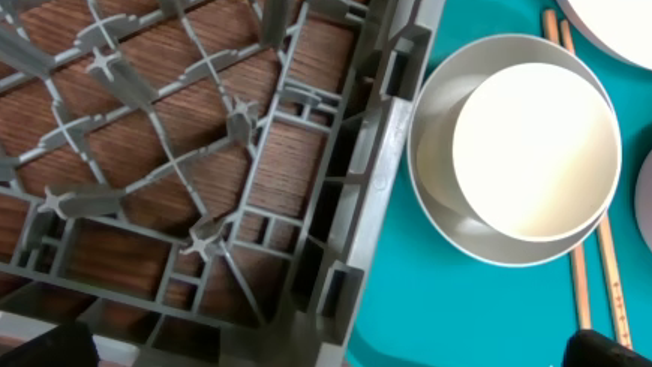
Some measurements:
| the small white cup seen at 520,150 grasp width | 79 millimetres |
| distance the teal tray seen at 465,327 to the small white cup seen at 520,150 | 132 millimetres |
| the small white cup seen at 520,150 distance to camera | 208 millimetres |
| the teal tray seen at 465,327 z-depth | 292 millimetres |
